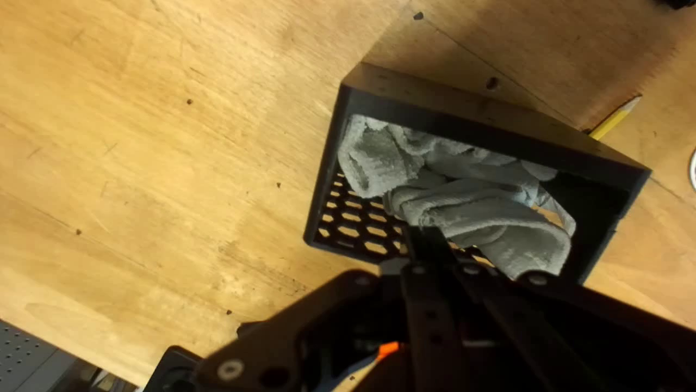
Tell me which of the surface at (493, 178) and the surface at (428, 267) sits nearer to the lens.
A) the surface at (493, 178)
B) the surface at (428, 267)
B
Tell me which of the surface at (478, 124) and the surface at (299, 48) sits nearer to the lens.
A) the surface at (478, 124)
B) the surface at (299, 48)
A
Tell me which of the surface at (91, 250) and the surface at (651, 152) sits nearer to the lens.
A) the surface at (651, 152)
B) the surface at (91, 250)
A
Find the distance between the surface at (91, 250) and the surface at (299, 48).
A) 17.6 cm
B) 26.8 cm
B
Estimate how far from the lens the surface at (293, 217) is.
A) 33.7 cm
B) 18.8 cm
A
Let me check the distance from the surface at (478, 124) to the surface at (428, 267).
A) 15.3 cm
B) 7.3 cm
B
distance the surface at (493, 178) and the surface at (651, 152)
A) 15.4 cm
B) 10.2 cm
A
